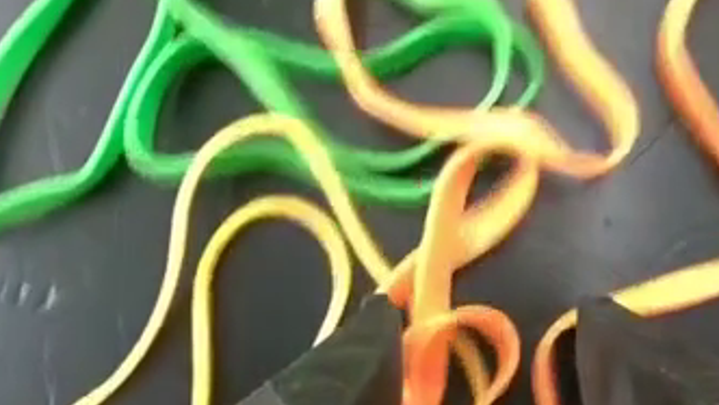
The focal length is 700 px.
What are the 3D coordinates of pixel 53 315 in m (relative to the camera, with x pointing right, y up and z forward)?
(-0.055, -0.020, 0.132)

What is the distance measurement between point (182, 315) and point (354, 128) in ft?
0.15

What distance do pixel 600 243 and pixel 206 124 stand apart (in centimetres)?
7.4

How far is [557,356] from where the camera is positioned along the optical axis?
114 millimetres

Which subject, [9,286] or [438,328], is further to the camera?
[9,286]

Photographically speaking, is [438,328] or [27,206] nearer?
[438,328]

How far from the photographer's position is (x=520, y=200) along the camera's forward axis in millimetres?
115

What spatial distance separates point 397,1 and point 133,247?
0.215ft

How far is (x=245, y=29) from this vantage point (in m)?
0.13

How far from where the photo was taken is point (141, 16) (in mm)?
138

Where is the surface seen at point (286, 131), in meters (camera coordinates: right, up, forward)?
(-0.012, 0.012, 0.121)

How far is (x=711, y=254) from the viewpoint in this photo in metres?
0.11

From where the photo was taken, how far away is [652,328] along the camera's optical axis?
0.294ft

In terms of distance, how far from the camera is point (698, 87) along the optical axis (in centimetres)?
11.5

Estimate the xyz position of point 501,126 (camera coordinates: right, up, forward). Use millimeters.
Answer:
(23, 12, 113)

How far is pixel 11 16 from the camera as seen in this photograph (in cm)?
14.3

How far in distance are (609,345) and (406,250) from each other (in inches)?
1.68

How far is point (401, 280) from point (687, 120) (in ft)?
0.19

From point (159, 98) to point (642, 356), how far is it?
3.63 inches

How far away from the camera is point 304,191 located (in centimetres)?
12.6
